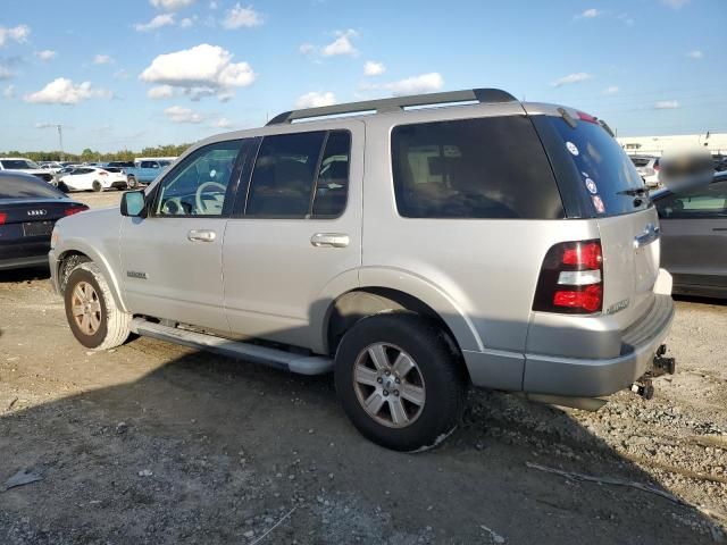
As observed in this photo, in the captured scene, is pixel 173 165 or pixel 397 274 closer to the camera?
pixel 397 274

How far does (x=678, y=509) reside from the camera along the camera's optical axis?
2.68 meters

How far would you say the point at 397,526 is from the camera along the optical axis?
2.58m

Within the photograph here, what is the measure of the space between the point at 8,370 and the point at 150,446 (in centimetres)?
216

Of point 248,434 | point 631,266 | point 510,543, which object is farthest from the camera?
point 248,434

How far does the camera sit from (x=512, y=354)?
278 cm

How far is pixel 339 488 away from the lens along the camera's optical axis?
2885 mm

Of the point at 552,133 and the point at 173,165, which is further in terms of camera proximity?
the point at 173,165

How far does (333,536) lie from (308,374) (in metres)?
1.14

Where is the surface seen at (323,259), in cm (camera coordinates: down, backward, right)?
(-8, -336, -25)

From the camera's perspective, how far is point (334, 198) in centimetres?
340

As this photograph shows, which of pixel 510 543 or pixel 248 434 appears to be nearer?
pixel 510 543

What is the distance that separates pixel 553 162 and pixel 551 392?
114 cm

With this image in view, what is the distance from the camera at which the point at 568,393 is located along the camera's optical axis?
8.84 ft

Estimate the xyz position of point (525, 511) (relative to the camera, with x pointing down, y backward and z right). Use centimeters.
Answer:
(117, -268, 79)

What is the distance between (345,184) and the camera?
11.0 ft

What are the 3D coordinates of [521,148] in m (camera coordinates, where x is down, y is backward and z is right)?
(-0.63, -2.79, 0.80)

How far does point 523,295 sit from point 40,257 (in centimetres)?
702

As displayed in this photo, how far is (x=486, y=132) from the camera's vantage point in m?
2.91

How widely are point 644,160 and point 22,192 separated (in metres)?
20.9

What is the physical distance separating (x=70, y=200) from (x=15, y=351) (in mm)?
3536

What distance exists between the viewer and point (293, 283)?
11.5 ft

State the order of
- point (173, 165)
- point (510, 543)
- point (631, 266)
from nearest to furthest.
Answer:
point (510, 543) < point (631, 266) < point (173, 165)
